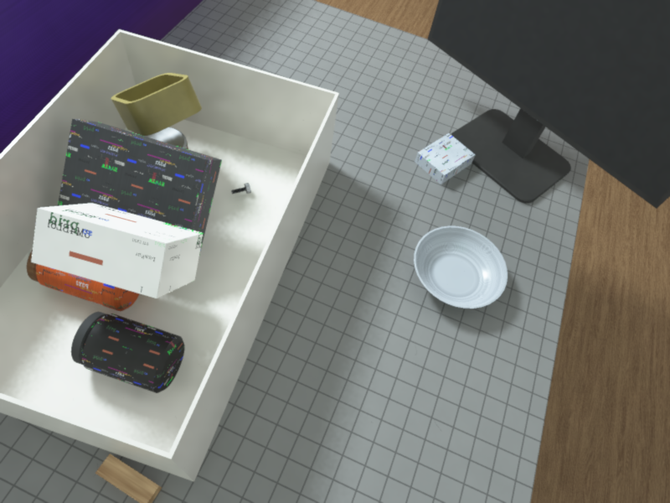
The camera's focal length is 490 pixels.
**How far does the camera sit from the jar at (128, 350)? I need it in cm. Return JSON.**
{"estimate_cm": 64.5}

**I want to know how far the box at (138, 175) is from the bowl at (461, 267). I need it in cm. Return JSON.**
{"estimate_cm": 54.7}

**Let me know the depth of the box at (138, 175). I need it in cm. Return JSON.**
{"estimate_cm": 73.2}

**Report the depth value at the bowl at (461, 267). I need it in cm. Return JSON.**
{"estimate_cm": 86.2}

**Please tell me the depth of pixel (203, 325) as seen from the camera. I need it in cm. Return JSON.**
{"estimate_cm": 75.7}

